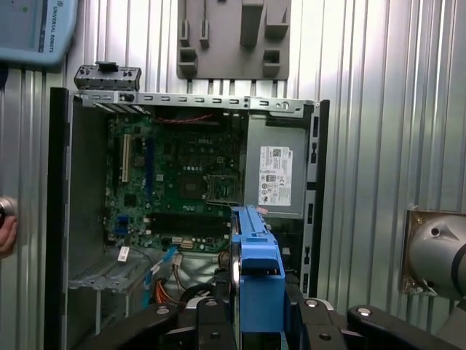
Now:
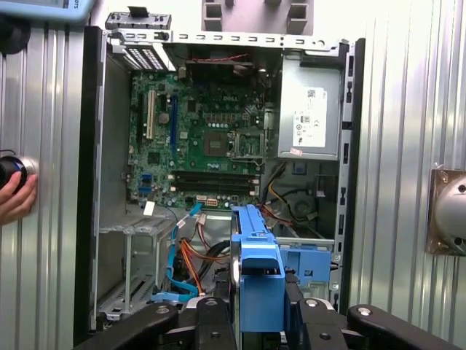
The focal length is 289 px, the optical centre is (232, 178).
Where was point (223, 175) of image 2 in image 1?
[198, 217]
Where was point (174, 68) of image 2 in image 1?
[148, 113]
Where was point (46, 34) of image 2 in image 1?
[23, 75]
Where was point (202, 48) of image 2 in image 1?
[168, 107]
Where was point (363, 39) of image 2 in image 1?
[327, 101]
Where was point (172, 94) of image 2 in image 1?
[147, 137]
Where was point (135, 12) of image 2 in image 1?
[104, 68]
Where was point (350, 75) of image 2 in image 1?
[315, 135]
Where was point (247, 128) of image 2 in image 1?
[222, 171]
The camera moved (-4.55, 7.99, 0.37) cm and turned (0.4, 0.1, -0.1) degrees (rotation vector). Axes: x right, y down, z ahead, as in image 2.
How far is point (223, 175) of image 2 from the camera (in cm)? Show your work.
In image 1: (198, 217)
Lens distortion: small
With the camera's turn undone = (198, 217) rotated by (-0.4, -0.1, 0.1) degrees = (197, 219)
Parallax in y = 219 - 175 = 44 px
Pixels from centre = 219 - 178 = 41 px
Depth = (focal length * move down - pixels from centre * move ahead) / parallax = (289 * 7.99 - 41 * 0.37) / 44 = (2309.11 - 15.17) / 44 = 2293.94 / 44 = 52.1 cm
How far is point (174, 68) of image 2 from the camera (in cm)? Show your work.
In image 1: (148, 113)
Lens distortion: small
With the camera's turn undone = (148, 113) rotated by (-0.4, -0.1, 0.1) degrees = (148, 115)
Parallax in y = 115 - 68 = 47 px
Pixels from centre = 115 - 178 = -63 px
Depth = (focal length * move down - pixels from centre * move ahead) / parallax = (289 * 7.99 - (-63) * 0.37) / 47 = (2309.11 - (-23.31)) / 47 = 2332.42 / 47 = 49.6 cm
